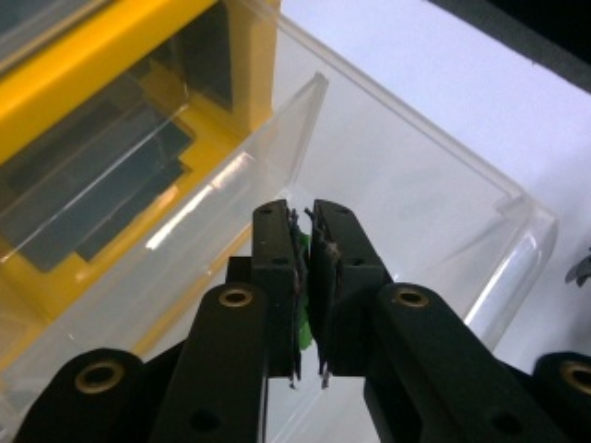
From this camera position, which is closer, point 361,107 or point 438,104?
point 361,107

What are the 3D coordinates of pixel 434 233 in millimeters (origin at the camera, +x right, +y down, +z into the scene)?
(48, 4, 144)

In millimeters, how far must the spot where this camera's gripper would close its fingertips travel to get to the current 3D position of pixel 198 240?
32

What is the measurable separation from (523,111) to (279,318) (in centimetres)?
38.1

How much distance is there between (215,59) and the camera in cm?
15.5

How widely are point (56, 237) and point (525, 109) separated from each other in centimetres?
39.1

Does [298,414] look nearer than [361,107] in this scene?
No

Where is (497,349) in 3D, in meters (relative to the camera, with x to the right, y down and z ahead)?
(0.140, 0.090, 0.291)

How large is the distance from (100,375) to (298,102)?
0.087 metres

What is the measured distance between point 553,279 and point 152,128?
1.000ft

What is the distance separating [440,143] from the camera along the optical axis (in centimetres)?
11.3

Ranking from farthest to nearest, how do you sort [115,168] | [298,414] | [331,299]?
[298,414] > [115,168] > [331,299]

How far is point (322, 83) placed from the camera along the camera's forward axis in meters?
0.121

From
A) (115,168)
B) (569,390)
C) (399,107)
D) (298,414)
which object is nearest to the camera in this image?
(569,390)

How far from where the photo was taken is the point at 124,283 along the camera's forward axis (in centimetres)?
9.7

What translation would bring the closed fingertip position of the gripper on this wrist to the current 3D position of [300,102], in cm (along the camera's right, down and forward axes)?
(0.1, -4.2, 0.3)

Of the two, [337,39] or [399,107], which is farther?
[337,39]

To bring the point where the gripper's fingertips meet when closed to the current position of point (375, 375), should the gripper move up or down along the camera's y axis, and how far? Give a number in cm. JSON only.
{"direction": "down", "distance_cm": 2.2}

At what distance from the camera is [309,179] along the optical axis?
17.6 cm

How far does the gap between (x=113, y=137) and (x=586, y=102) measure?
414 mm

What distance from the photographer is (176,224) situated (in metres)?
0.099

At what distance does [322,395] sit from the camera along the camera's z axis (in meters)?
0.264

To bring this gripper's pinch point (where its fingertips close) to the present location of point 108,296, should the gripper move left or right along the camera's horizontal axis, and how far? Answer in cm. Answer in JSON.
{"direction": "left", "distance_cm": 4.6}

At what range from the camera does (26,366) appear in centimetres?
8.2

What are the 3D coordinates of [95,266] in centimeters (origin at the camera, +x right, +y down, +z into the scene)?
(-8.4, 1.9, 16.2)

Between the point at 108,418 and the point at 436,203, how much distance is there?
11.2 centimetres

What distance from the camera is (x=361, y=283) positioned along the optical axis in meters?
0.080
